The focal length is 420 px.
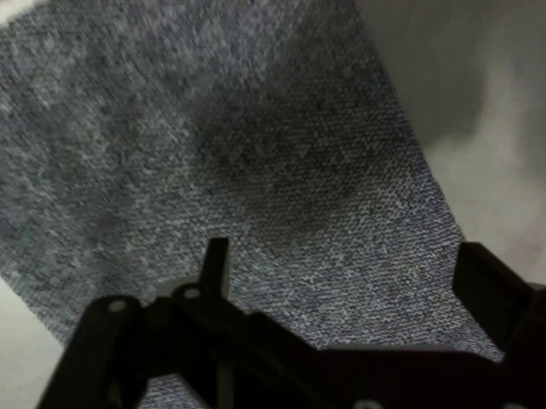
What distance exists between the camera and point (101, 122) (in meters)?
0.216

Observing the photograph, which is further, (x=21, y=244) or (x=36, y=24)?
(x=21, y=244)

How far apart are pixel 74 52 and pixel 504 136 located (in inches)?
10.38

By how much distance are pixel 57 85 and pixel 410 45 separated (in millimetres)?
197

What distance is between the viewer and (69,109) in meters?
0.212

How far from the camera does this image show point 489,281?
0.448 ft

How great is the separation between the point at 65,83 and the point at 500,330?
0.216 m

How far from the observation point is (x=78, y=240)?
0.229m

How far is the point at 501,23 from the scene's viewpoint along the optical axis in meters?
0.258

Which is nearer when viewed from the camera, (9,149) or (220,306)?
(220,306)

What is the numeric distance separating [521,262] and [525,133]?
0.096 meters

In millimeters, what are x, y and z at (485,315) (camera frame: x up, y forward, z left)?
(-37, 139, -71)

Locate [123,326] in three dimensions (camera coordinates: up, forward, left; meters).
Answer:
(-0.029, 0.098, 0.035)

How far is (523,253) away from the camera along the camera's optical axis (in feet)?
1.008

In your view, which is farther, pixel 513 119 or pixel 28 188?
pixel 513 119

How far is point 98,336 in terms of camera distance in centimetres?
9.4

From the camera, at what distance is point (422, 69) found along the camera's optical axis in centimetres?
25.5

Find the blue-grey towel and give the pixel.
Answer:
(177, 159)
